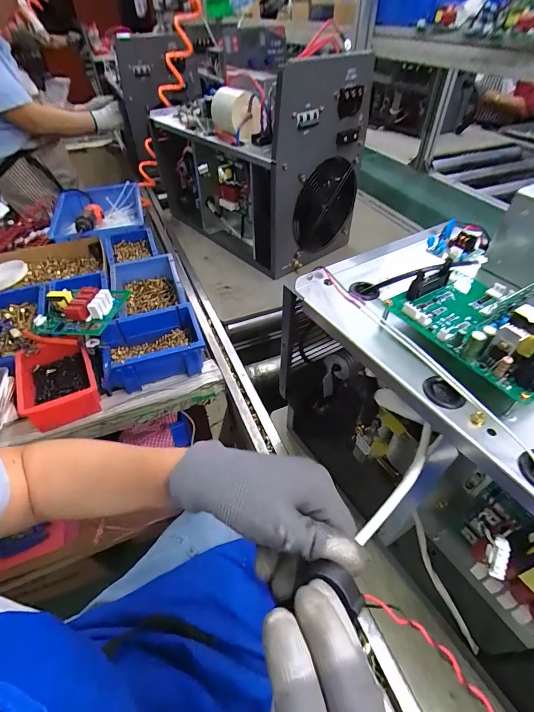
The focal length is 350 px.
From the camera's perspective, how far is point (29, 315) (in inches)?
24.91

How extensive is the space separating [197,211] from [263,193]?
359 millimetres

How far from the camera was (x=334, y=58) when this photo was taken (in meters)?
0.59

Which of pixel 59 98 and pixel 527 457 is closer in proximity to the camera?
pixel 527 457

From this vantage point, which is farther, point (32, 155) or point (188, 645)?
point (32, 155)

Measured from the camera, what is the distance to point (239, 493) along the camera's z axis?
22.8 cm

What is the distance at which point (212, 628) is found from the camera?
1.399ft

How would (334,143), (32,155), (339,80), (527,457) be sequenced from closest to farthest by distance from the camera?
1. (527,457)
2. (339,80)
3. (334,143)
4. (32,155)

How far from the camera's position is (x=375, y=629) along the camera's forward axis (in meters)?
0.36

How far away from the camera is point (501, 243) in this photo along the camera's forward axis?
0.36 meters

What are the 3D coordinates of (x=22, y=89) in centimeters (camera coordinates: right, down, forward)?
(-76.4, -83.1, 108.1)

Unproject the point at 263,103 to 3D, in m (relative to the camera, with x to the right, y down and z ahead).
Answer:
(-0.005, -0.459, 0.629)

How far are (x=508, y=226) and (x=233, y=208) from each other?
0.61m

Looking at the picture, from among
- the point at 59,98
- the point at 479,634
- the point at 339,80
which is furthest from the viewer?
the point at 59,98

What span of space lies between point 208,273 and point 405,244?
52.6 cm

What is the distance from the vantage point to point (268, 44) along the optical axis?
3.837 ft

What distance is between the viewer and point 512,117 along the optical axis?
178.9 centimetres

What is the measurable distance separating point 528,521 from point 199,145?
840 mm

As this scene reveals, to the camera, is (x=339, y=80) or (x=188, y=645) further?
(x=339, y=80)

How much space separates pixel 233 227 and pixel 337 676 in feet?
3.23

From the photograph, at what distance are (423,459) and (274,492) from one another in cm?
12.8

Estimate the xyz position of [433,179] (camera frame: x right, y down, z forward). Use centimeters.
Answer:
(59.8, -63.5, 124.6)

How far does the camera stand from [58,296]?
556mm
